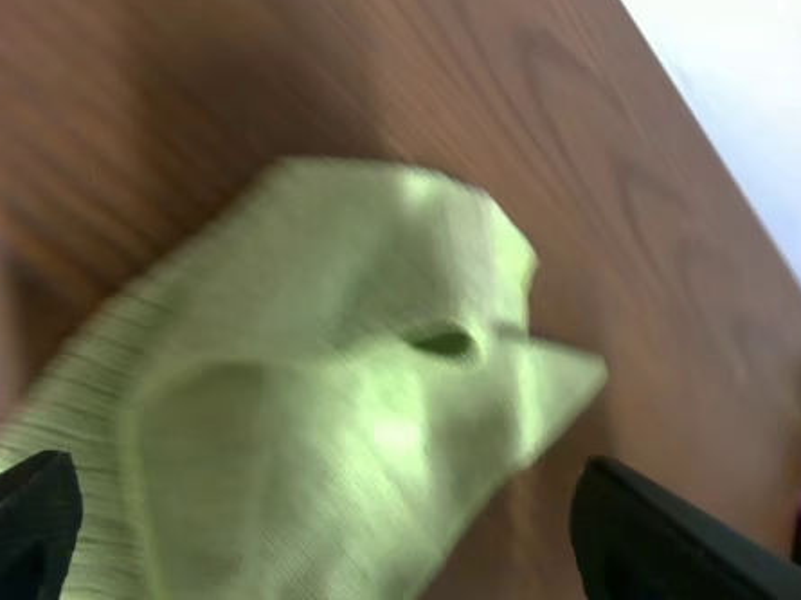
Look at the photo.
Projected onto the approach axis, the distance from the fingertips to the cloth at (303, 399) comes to 4.6 inches.
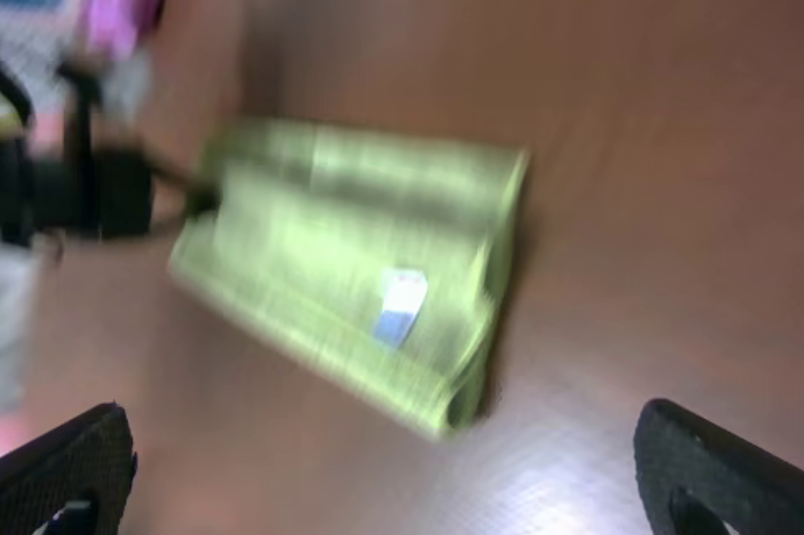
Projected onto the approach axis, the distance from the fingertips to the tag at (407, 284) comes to 6.1 inches.
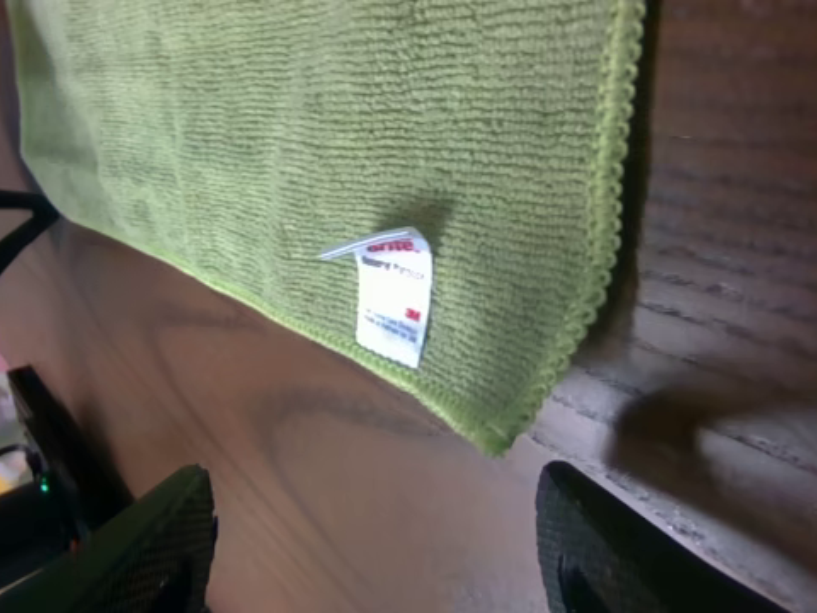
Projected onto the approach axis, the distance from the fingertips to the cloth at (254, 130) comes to 3.3 inches.
